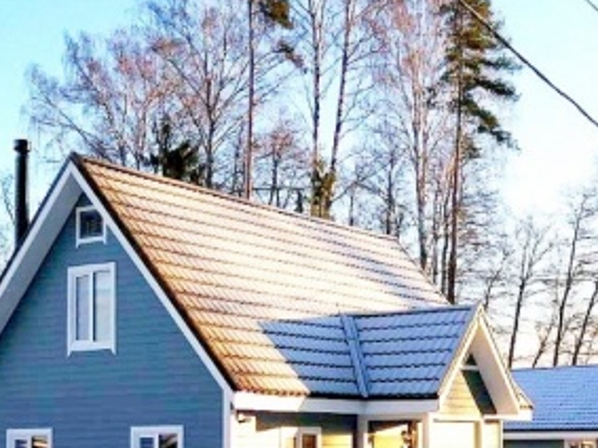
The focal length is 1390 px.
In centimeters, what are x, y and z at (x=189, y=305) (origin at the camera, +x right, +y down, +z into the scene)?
(-167, 124, 2129)

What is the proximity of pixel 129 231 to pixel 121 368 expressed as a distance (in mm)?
2193

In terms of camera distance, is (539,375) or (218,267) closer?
(218,267)

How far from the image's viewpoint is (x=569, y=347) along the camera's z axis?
187 feet

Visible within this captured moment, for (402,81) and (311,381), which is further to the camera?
(402,81)

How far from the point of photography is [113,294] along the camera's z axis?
2239cm

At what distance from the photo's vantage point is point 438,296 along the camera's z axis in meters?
29.1

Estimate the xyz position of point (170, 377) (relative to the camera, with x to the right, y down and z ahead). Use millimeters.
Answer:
(-1981, 2359, 21425)

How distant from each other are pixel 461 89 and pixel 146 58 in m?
10.3

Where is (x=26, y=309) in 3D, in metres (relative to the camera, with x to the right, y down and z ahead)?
(-4.61, 1.45, 23.71)

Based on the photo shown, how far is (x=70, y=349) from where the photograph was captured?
22.8m

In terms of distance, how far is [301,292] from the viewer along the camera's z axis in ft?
81.1

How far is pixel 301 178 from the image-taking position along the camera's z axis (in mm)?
41050

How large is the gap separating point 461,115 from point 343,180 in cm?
491

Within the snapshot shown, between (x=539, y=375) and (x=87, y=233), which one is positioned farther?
(x=539, y=375)

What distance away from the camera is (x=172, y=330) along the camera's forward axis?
21.5m

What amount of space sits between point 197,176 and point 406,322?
18.0 meters

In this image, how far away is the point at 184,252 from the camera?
22.8 meters

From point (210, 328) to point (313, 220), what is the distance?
23.2 ft

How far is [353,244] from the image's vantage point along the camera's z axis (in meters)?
28.4

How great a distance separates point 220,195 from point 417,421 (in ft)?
18.6
